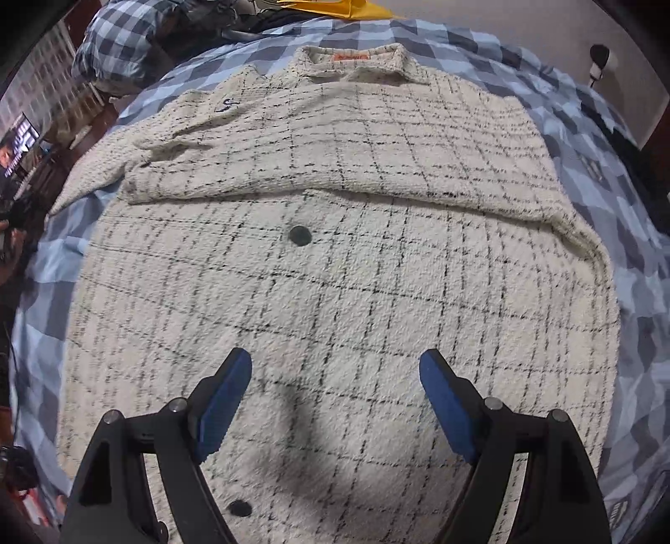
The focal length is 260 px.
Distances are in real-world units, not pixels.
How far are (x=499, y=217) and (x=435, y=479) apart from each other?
0.19 m

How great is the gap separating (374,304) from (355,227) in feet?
0.17

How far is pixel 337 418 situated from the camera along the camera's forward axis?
124mm

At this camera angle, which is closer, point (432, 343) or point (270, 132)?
point (432, 343)

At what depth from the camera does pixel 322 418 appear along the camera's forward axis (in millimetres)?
125

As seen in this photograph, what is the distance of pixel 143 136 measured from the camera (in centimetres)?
25.9

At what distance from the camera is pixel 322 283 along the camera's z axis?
0.489ft

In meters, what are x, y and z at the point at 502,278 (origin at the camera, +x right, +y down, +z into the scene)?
(0.110, -0.005, 0.144)

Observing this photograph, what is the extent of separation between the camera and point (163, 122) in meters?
0.27

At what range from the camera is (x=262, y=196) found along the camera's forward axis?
17.7cm

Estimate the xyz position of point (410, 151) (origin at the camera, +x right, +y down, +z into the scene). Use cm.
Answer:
(6.2, -11.3, 18.9)

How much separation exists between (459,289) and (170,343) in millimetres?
188

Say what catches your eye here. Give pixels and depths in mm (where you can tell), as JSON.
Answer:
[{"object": "thin black check", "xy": [356, 272], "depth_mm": 150}, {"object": "blue checked bedspread", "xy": [619, 176]}]

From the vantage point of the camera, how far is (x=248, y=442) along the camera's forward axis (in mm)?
120

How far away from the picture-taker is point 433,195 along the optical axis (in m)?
0.17

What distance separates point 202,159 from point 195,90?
26.4 cm

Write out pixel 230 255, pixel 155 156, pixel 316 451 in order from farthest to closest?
pixel 155 156 → pixel 230 255 → pixel 316 451

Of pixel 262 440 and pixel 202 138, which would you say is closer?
pixel 262 440
